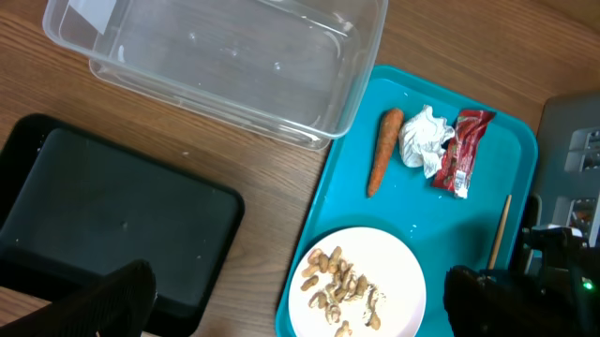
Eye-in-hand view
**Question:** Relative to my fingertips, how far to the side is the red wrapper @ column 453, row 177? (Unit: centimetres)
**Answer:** 21.1 cm to the right

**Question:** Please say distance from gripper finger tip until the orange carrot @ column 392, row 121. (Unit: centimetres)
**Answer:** 35.2 cm

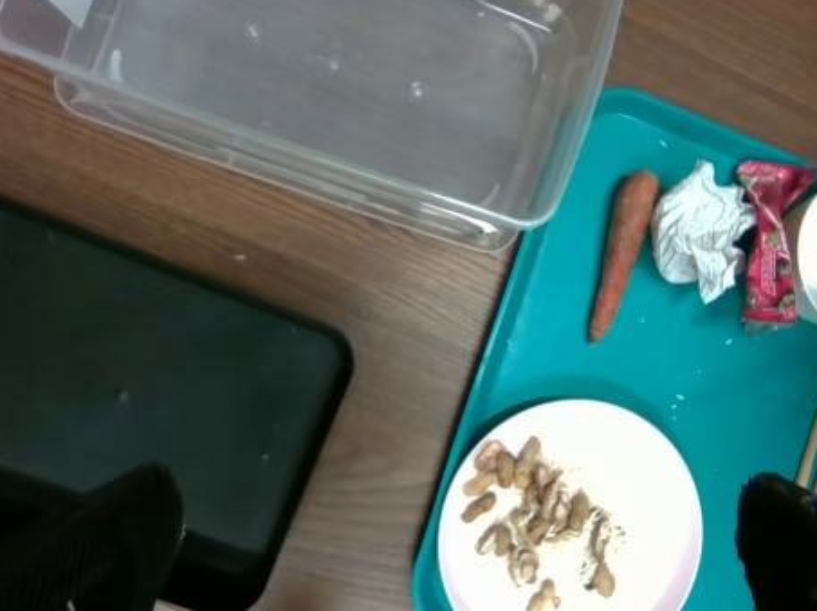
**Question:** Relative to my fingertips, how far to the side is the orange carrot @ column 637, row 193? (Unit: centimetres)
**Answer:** 12.3 cm to the right

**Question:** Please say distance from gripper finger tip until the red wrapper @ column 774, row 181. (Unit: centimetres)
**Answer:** 41.3 cm

